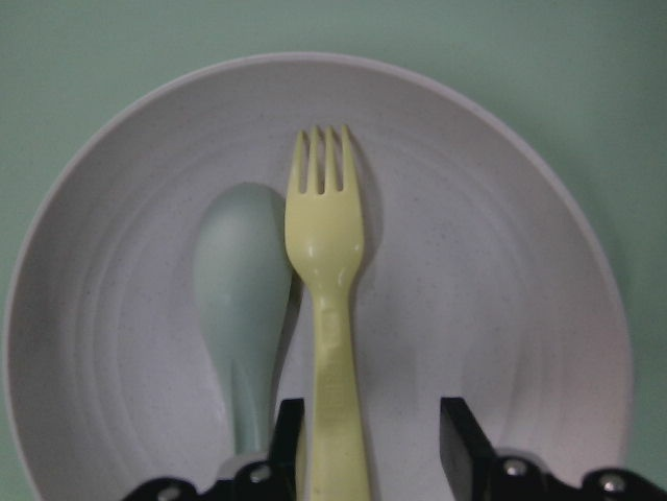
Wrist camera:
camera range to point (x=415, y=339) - 16.8 centimetres.
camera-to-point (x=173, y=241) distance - 17.3 centimetres.
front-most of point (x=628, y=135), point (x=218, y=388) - Point (x=628, y=135).
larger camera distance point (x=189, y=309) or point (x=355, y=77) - Point (x=189, y=309).
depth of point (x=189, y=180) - 16.6 centimetres.
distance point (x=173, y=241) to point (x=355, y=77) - 8.5 centimetres.
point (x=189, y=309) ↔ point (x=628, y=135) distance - 16.2 centimetres.
